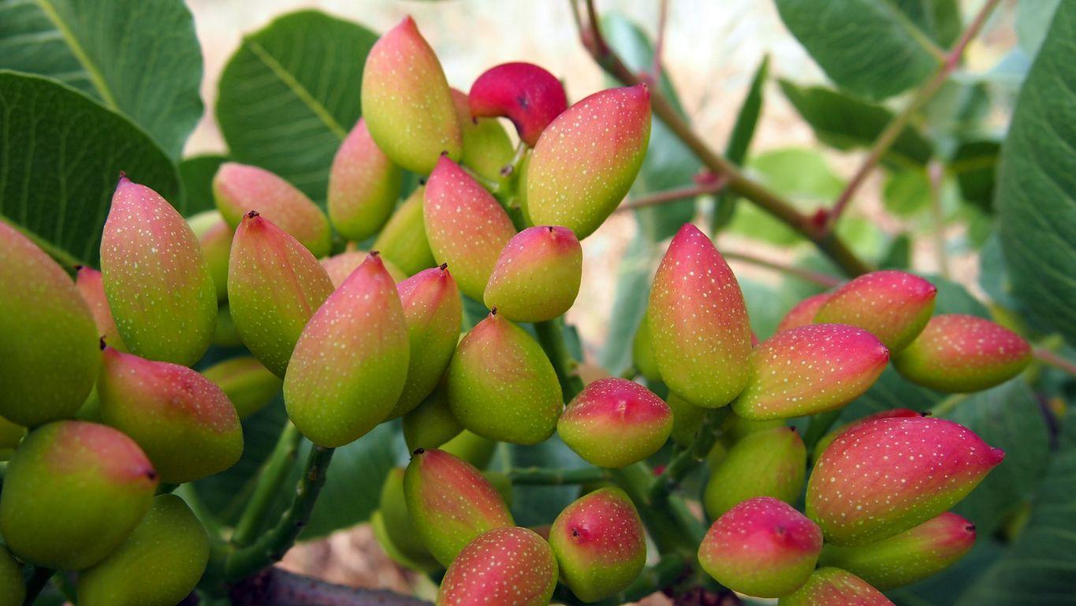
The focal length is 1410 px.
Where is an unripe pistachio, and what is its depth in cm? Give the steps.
Location: (893, 477)
Edge pixels: (807, 507), (999, 449)
Size in pixels = √((999 - 807)² + (507 - 449)²) = 201 px
True size ≈ 2.1 cm
Distance from the camera = focal length · true size / size in pixels = 1410 · 2.1 / 201 = 14.7 cm
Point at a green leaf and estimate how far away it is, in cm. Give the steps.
Location: (294, 94)
Edge pixels: (266, 168), (326, 15)
Size in pixels = √((326 - 266)² + (168 - 15)²) = 164 px
True size ≈ 2.6 cm
Distance from the camera = focal length · true size / size in pixels = 1410 · 2.6 / 164 = 22.4 cm
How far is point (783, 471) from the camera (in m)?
0.154
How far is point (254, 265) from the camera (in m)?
0.145
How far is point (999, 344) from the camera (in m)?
0.166
